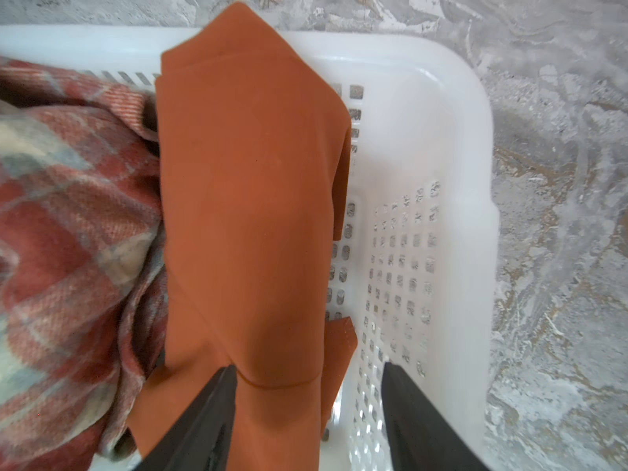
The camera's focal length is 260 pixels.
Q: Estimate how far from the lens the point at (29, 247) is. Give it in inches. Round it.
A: 5
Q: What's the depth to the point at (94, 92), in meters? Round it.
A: 0.15
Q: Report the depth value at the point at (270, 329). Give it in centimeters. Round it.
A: 11
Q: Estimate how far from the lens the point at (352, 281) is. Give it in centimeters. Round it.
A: 21
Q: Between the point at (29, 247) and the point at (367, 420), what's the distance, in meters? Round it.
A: 0.21
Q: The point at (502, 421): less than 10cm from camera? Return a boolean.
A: false
